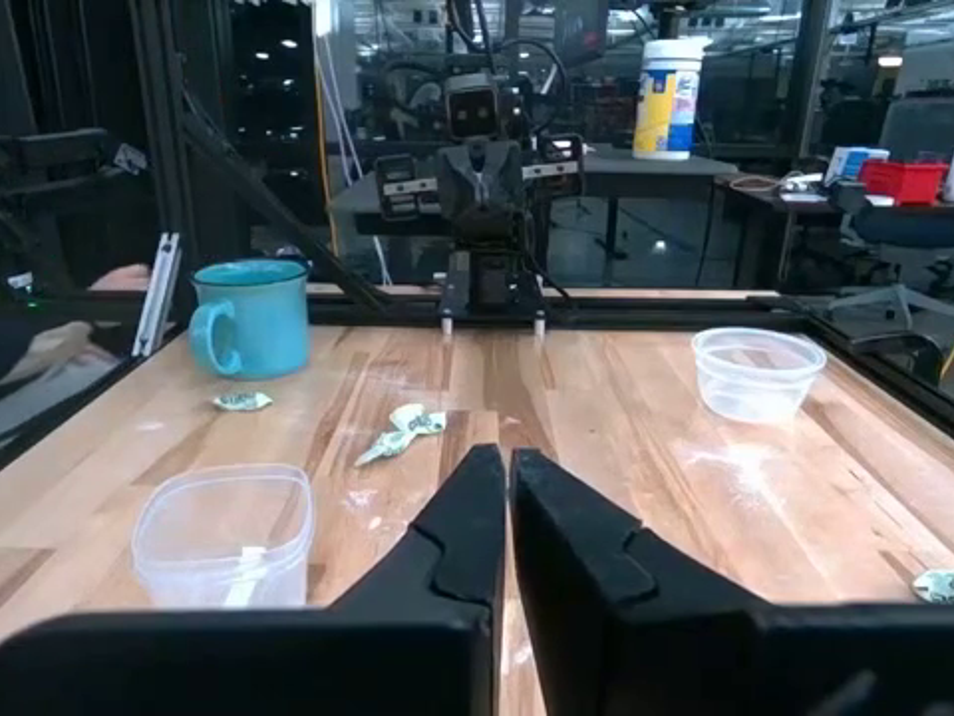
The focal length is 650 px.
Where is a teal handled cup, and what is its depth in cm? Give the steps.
Pixel: (249, 325)
Endpoints: (191, 319), (307, 319)
Size in the image = 307 − 191 = 116 px
Actual size ≈ 11.0 cm
Depth = focal length × actual size / size in the image = 650 × 11.0 / 116 = 61.6 cm
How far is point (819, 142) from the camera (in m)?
3.373
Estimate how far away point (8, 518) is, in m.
0.409
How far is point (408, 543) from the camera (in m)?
0.071
